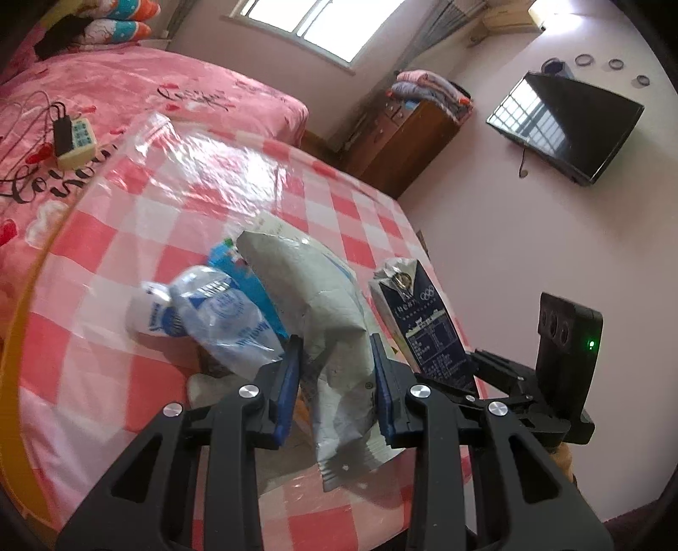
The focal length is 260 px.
1. Find the depth of the spot at pixel [389, 90].
173.6 centimeters
2. The spot at pixel [393, 116] and the spot at pixel [164, 90]: which one is nearer to the camera?
the spot at pixel [164, 90]
3. How do the spot at pixel [472, 418] and the spot at pixel [417, 60] compare, which is closer to the camera?
the spot at pixel [472, 418]
4. Give me the direct distance from the spot at pixel [472, 418] to the spot at pixel [393, 116].
187.0 centimeters
5. How far off is the spot at pixel [409, 237] from whoever took this picture?
53.1 centimeters
6. Distance from camera to the spot at pixel [335, 187]: does it exceed 85 centimeters? (Y/N)
N
